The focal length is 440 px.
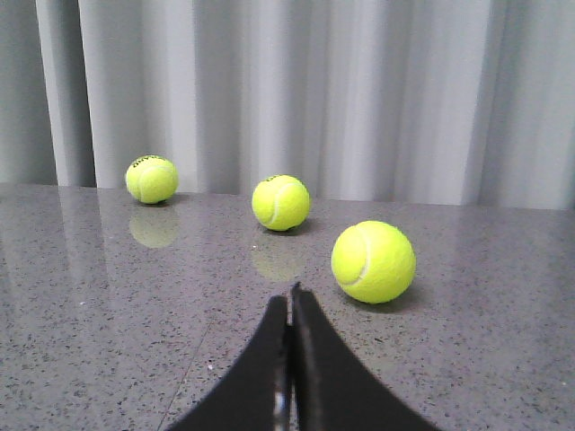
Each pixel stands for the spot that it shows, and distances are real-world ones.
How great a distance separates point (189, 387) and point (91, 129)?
21.90 inches

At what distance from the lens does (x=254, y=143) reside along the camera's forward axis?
69.0 cm

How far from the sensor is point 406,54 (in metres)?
0.633

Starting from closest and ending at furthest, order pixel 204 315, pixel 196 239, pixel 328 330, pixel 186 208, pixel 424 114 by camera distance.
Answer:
pixel 328 330 < pixel 204 315 < pixel 196 239 < pixel 186 208 < pixel 424 114

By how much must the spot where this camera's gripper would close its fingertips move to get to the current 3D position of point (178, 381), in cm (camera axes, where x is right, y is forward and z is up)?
(-6.7, 15.3, -7.5)

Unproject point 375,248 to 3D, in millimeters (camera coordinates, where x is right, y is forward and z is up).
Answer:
(70, 342, -33)

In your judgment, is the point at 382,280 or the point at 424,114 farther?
the point at 424,114

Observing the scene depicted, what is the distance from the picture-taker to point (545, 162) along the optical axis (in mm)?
643

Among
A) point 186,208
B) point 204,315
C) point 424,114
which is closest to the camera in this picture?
point 204,315

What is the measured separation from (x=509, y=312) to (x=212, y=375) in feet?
0.789

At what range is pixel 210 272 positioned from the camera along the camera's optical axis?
412 mm

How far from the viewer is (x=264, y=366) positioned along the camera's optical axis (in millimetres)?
79

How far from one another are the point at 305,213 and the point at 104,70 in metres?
0.377

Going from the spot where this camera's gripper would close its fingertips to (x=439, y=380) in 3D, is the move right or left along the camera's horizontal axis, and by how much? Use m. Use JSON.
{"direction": "right", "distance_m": 0.093}

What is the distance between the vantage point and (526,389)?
27.2 cm

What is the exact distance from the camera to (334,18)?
24.71 inches

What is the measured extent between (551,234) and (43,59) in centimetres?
72.4

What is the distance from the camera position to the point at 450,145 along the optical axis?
0.645 m

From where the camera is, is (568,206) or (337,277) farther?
(568,206)

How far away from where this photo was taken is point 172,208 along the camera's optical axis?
598 mm

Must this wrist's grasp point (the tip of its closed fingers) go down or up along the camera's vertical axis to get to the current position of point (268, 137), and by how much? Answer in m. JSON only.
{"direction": "up", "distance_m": 0.134}

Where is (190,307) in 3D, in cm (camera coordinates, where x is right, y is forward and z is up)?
(-7.4, 35.1, -8.1)

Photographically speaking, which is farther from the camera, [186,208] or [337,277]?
[186,208]

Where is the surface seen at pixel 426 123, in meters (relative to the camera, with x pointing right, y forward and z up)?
(0.208, 0.652, 0.120)

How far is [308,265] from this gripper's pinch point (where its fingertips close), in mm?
320

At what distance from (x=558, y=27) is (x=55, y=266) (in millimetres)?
671

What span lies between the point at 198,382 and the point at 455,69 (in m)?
0.537
